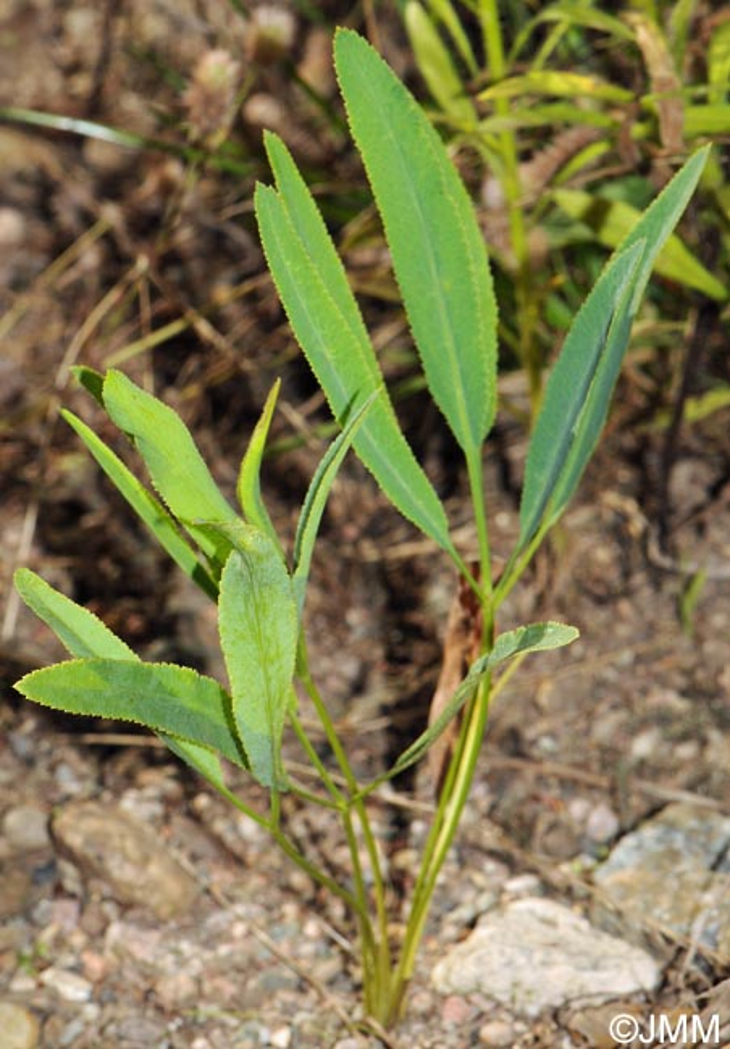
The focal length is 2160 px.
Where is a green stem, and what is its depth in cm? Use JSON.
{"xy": [357, 806], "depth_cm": 48.9}
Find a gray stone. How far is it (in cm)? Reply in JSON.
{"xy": [543, 961], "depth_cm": 54.7}
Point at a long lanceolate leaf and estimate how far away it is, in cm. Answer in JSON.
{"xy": [425, 238], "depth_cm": 48.4}
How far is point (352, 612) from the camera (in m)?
0.699
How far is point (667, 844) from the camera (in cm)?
58.1
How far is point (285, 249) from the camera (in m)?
0.458
